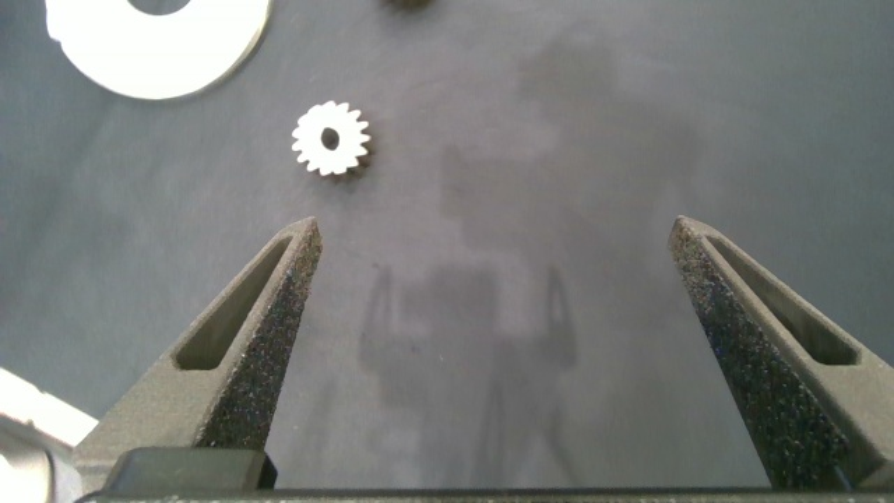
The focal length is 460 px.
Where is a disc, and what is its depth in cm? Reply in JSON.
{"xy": [210, 50], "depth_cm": 28.2}
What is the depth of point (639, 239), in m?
0.283
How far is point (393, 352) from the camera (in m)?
0.285
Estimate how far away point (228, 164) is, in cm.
28.9
